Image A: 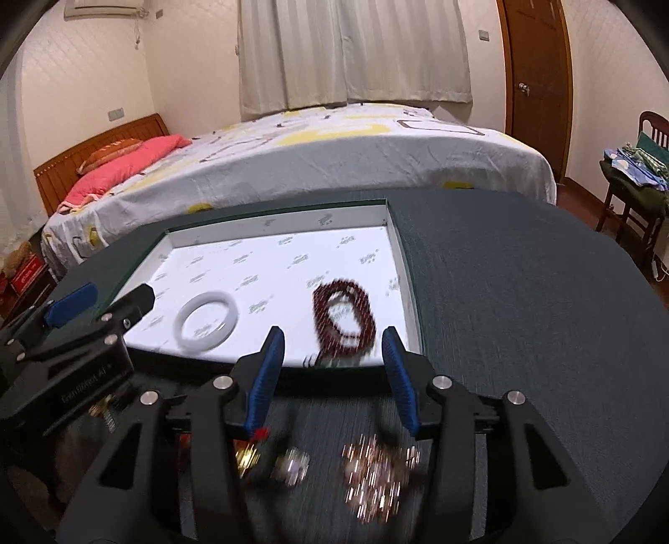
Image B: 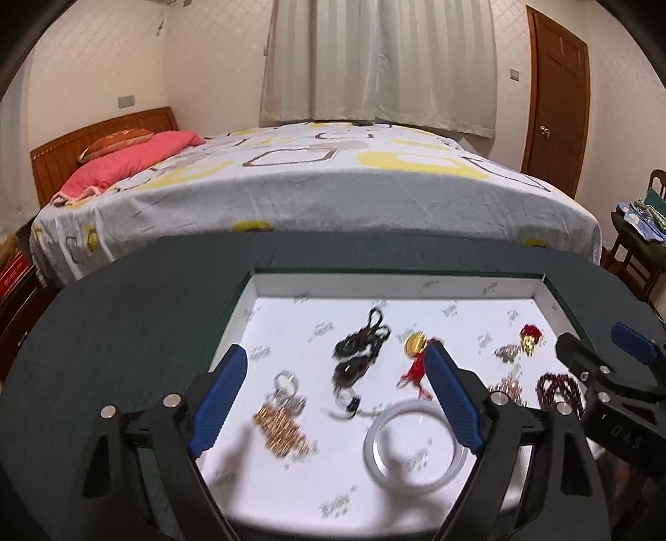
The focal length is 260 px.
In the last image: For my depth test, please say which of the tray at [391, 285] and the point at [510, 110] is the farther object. The point at [510, 110].
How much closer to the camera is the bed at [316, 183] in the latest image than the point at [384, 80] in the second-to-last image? 939 millimeters.
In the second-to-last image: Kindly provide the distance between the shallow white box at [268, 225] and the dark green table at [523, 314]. 303 millimeters.
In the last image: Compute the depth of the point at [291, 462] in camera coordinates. 129 millimeters.
